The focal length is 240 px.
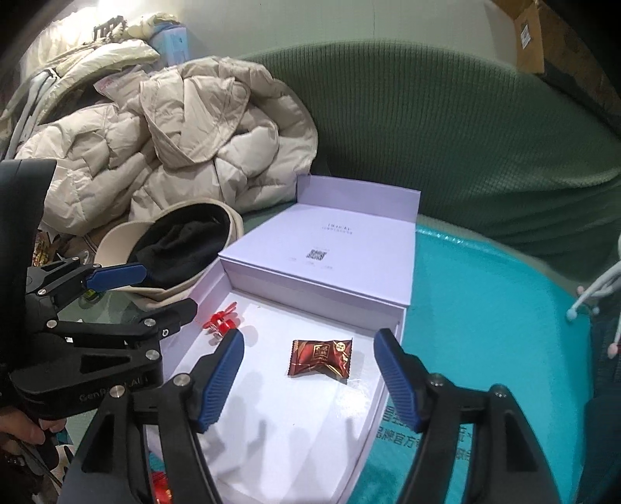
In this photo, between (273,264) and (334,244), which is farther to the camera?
(334,244)

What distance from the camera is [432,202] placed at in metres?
0.39

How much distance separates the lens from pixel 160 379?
0.09 metres

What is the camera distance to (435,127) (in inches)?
11.71

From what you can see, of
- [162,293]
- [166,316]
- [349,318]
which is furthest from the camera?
[162,293]

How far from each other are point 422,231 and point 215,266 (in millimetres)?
321

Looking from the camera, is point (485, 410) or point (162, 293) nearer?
point (485, 410)

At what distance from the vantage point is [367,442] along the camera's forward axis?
0.14 m

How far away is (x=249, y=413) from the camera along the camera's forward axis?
0.20 m

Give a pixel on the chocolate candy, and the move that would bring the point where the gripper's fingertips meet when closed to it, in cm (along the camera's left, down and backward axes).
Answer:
(321, 358), offset (-1.3, 5.0, -9.2)

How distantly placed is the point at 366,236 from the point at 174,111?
0.43 m

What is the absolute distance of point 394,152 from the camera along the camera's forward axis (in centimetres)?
36.8

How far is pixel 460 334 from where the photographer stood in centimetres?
23.2

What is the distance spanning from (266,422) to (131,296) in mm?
260

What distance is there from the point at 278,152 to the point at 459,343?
0.42m

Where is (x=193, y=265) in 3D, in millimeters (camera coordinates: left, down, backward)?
(154, -5, -296)

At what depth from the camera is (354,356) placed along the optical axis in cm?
23.4

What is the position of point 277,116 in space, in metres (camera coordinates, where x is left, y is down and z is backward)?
(0.060, -0.302, -0.400)
